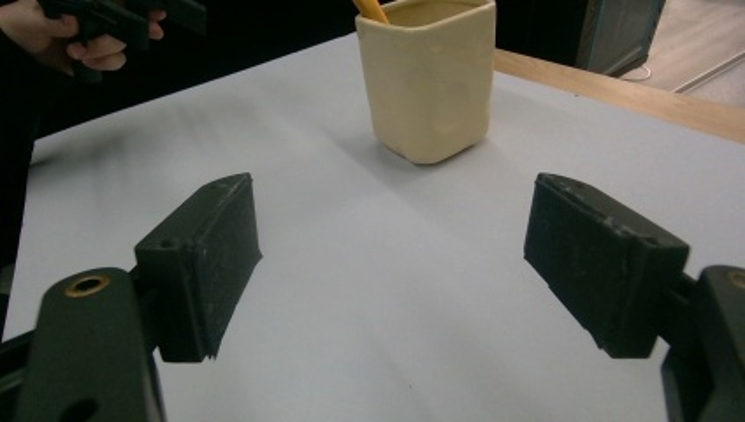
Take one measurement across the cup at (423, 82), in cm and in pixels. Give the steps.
Physical size ≈ 9.6 cm
Edges: (366, 82), (491, 82)
Size in pixels = 491 − 366 = 125 px
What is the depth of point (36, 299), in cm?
26.3
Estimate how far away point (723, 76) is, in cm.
175.7
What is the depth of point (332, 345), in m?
0.203
